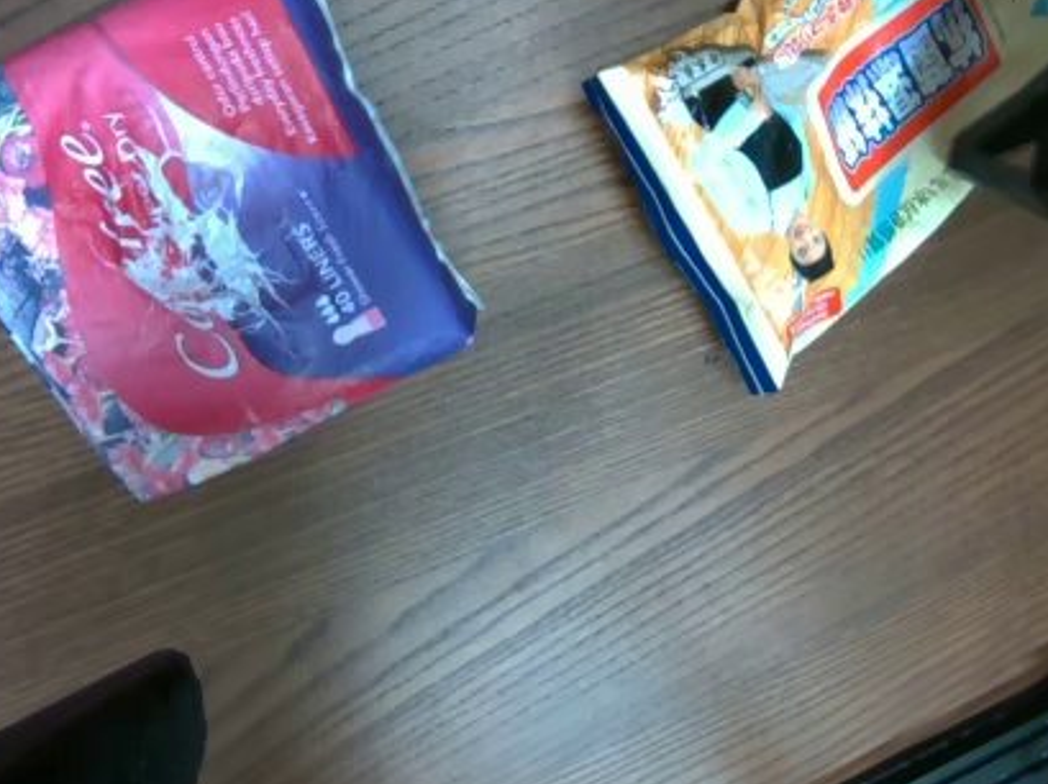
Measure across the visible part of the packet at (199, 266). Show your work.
Physical size ≈ 12.6 cm
Endpoints: (79, 26), (285, 439)
Size in pixels = √((285 - 79)² + (439 - 26)²) = 462 px
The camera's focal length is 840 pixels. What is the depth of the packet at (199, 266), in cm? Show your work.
Depth = focal length × physical size / size in pixels = 840 × 12.6 / 462 = 22.9 cm
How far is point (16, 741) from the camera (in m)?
0.072
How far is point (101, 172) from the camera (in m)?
0.227
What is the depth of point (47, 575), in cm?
30.6
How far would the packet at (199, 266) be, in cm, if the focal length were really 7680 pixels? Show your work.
Depth = focal length × physical size / size in pixels = 7680 × 12.6 / 462 = 209.5 cm
